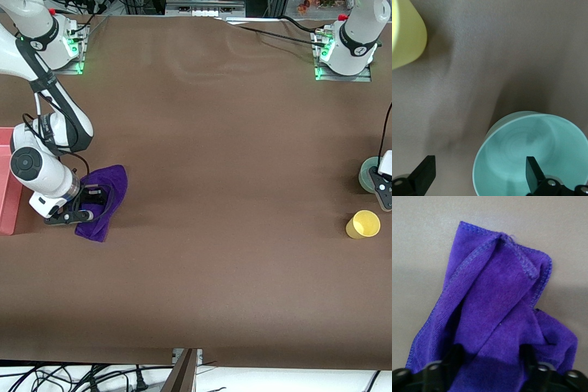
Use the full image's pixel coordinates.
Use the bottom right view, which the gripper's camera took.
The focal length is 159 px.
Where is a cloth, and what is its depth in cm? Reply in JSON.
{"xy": [494, 314], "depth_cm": 12.4}
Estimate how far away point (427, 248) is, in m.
0.152
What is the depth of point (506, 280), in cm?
12.2
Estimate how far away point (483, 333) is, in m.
0.125
